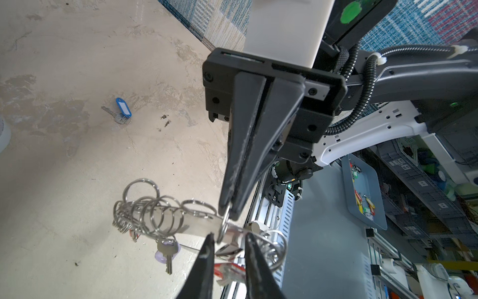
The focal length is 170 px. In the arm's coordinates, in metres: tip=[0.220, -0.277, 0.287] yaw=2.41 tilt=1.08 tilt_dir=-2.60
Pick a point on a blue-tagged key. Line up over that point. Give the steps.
Blue-tagged key: pixel (121, 104)
Going straight down, the gripper lands at: (228, 241)
Gap right in the image ~ -0.123 m
Gap up in the image ~ 0.263 m
Image right, in the arm's axes = (cos(yaw), sin(yaw)) = (cos(2.41), sin(2.41)) = (-0.744, 0.668)
Image up, in the arm's axes = (-sin(yaw), cos(yaw)) = (-0.668, -0.744)
Move = gap right * image right + gap up * image up = -0.123 * (-0.744, 0.668) + 0.263 * (-0.668, -0.744) = (-0.084, -0.278) m
Goal = tip + move = (0.220, -0.277) + (-0.084, -0.278) = (0.136, -0.555) m
Distance to move = sqrt((-0.084)**2 + (-0.278)**2) = 0.290 m
Lined up before the move (within 0.02 m)? 0.290 >= 0.02, so no
